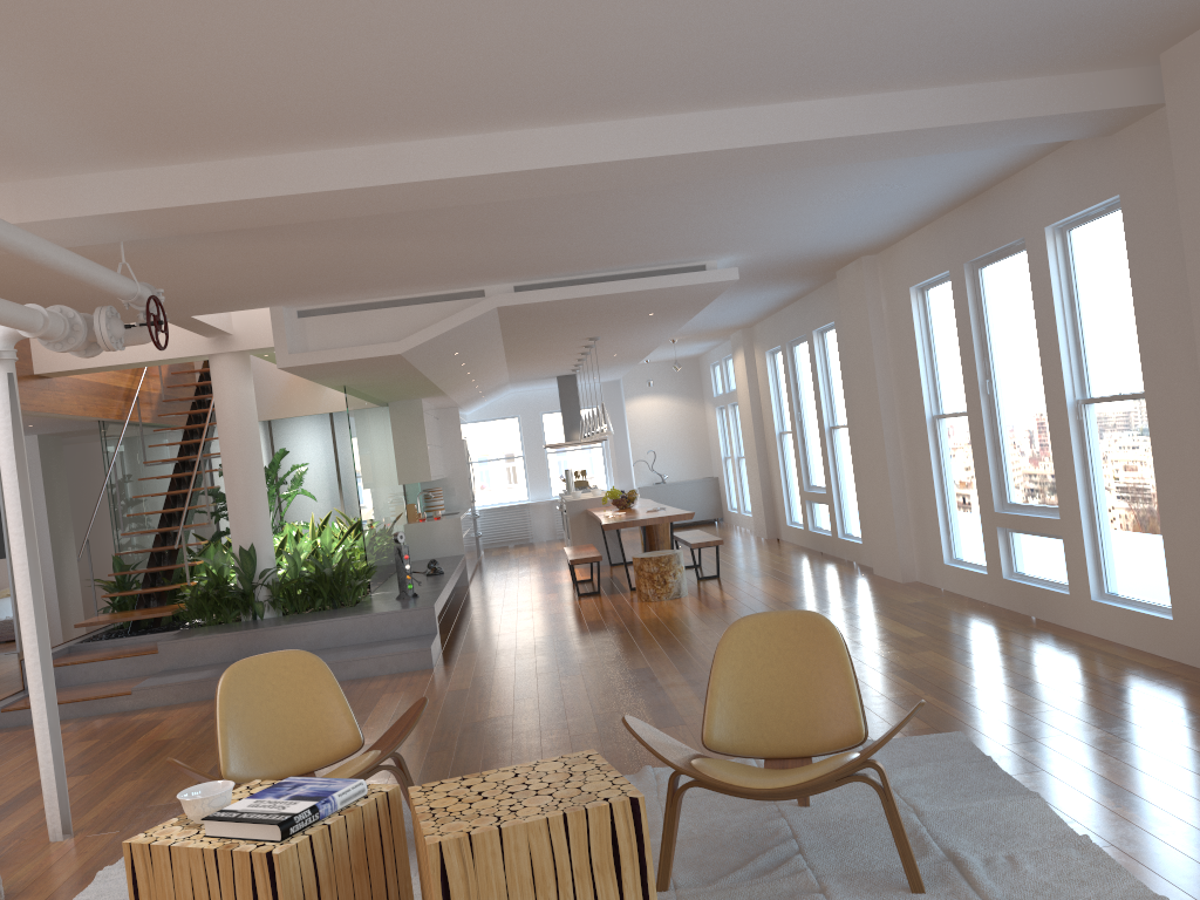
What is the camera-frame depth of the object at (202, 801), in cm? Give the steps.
Opposite edges: (183, 809), (234, 784)
True size parallel to the image plane ≈ 15.8 cm
Size in pixels = √((234 - 183)² + (809 - 784)²) = 57 px
Focal length ≈ 1040 px
Depth = focal length × true size / size in pixels = 1040 × 15.8 / 57 = 288.3 cm
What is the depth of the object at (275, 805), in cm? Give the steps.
Opposite edges: (202, 824), (367, 785)
True size parallel to the image plane ≈ 45.7 cm
Size in pixels = √((367 - 202)² + (824 - 785)²) = 170 px
Depth = focal length × true size / size in pixels = 1040 × 45.7 / 170 = 279.6 cm
